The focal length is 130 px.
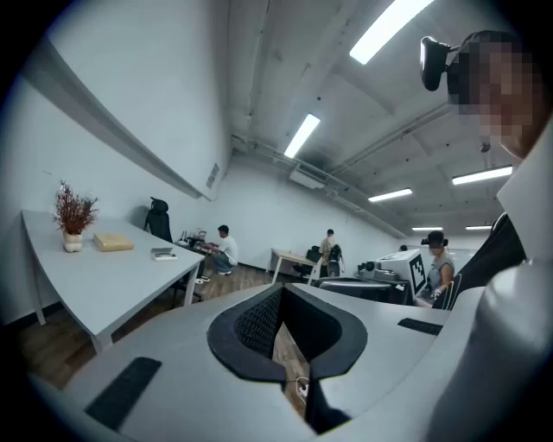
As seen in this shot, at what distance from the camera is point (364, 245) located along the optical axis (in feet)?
15.088

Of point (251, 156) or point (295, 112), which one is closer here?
point (295, 112)

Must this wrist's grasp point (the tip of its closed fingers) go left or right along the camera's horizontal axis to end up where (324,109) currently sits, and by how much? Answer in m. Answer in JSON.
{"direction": "right", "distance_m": 0.751}

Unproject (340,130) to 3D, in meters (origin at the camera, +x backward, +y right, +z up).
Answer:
(-2.160, 1.183, 1.780)

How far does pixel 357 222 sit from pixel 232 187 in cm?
449.3

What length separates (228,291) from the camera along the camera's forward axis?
1.968m

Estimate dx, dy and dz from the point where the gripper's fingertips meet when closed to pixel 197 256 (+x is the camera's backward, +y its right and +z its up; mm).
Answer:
(-851, -693, -248)

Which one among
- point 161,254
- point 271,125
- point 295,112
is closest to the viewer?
point 161,254

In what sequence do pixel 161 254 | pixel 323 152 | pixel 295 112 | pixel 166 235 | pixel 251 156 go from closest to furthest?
1. pixel 161 254
2. pixel 166 235
3. pixel 295 112
4. pixel 323 152
5. pixel 251 156

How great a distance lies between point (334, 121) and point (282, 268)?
152.28 inches

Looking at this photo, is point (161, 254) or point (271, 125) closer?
point (161, 254)

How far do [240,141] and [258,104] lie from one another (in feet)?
3.837

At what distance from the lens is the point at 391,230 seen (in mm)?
5115

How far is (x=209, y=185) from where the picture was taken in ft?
8.937

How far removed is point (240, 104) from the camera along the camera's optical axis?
182.7 centimetres

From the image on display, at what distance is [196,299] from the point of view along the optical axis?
4.505ft

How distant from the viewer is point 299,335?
7.7 cm

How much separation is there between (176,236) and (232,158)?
2612 mm

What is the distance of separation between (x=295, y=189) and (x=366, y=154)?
7.142 feet

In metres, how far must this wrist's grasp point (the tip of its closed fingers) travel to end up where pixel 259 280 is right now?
3.159

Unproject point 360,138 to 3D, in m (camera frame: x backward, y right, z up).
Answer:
(-2.143, 1.625, 1.660)

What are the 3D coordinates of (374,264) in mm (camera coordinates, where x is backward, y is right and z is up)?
(-190, 162, -76)

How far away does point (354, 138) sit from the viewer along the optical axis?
7.256 feet

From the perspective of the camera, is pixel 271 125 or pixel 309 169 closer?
pixel 271 125

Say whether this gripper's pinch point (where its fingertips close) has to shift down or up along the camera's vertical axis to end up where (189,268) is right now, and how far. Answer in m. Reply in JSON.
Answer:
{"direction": "down", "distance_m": 0.271}

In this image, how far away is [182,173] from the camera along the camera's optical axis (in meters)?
1.555

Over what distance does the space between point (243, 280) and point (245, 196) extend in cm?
219.3
